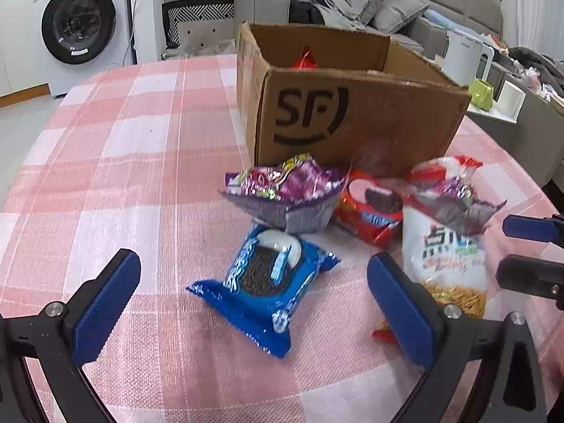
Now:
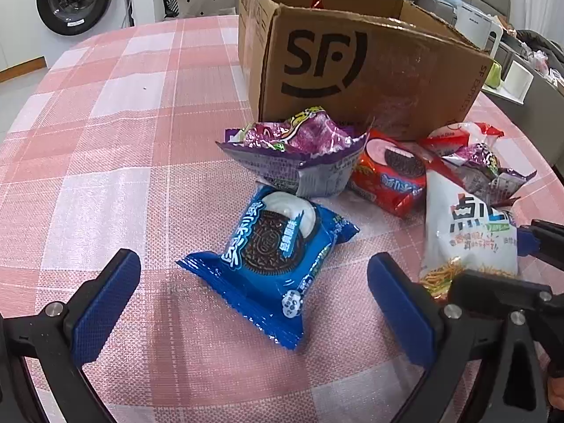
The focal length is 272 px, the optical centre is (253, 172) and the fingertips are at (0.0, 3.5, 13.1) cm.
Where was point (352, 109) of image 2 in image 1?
[337, 152]
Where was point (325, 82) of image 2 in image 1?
[312, 131]
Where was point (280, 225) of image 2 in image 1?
[271, 257]
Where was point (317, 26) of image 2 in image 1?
[303, 85]
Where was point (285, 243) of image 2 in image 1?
[275, 272]
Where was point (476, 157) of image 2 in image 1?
[450, 191]
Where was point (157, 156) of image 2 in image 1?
[165, 196]
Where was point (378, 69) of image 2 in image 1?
[358, 117]
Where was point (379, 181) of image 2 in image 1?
[360, 217]
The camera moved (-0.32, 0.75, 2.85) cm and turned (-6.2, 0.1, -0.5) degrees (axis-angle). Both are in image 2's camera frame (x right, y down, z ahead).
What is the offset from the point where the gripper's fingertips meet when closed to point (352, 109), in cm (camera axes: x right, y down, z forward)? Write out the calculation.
Same point in image 1: (337, 152)
Lens distortion: too large to triangulate
Depth by eye ≈ 18.6 cm
Right of the camera ≈ 7.2 cm
Down from the camera ≈ -4.6 cm
Offset = (right, down, depth) − fingertips = (7.2, -4.6, 18.6) − (0.0, 3.5, 13.1) = (7.2, -8.1, 5.5) cm
Between the fingers? no
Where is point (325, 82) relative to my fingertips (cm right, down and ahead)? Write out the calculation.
Same point in image 1: (312, 131)
Lens distortion: too large to triangulate
Depth by eye ≈ 17.0 cm
Right of the camera ≈ 4.8 cm
Down from the camera ≈ -6.0 cm
Offset = (right, down, depth) − fingertips = (4.8, -6.0, 17.0) − (0.0, 3.5, 13.1) = (4.8, -9.5, 3.9) cm
Between the fingers? no
